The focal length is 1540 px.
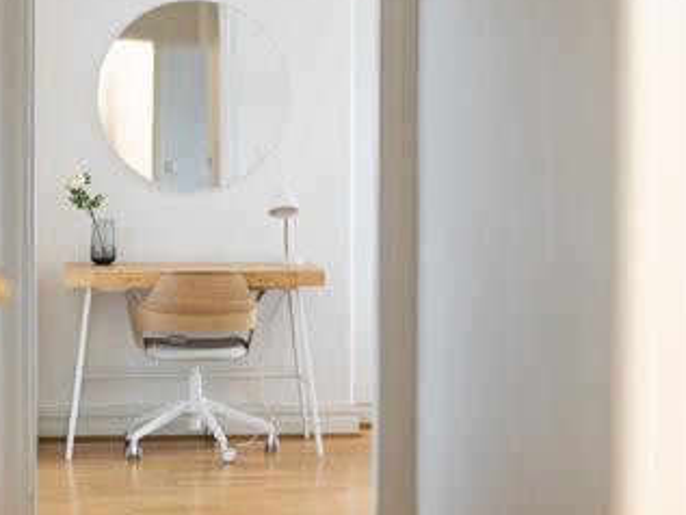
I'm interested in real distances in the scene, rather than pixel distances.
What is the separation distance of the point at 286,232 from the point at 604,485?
4221mm

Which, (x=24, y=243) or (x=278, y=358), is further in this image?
(x=278, y=358)

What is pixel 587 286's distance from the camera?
2507 mm

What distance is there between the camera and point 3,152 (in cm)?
381

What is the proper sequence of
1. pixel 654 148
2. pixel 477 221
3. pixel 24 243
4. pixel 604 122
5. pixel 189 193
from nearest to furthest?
pixel 654 148 < pixel 604 122 < pixel 477 221 < pixel 24 243 < pixel 189 193

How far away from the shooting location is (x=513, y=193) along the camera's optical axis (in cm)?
295

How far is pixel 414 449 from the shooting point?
157 inches

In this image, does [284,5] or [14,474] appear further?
[284,5]

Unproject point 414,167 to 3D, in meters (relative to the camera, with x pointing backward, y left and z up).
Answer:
(-3.92, -0.18, 0.23)

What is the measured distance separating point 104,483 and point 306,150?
1789 millimetres

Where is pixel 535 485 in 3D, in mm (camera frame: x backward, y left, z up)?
(-2815, -348, -413)

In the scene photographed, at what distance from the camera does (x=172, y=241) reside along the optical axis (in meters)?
6.63

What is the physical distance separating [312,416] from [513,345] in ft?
12.6

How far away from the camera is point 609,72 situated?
2397 mm

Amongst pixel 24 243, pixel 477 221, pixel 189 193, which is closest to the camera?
pixel 477 221

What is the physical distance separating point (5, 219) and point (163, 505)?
6.07 ft

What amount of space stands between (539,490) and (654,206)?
5.23 ft

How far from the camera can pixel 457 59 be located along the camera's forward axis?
3.45m

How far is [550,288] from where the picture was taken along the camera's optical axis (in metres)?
2.72

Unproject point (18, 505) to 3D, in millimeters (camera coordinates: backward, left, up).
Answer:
(-3910, 827, -632)

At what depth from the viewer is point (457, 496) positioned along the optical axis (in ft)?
11.4

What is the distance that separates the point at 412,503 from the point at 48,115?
3146 millimetres

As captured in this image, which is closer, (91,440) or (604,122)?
(604,122)
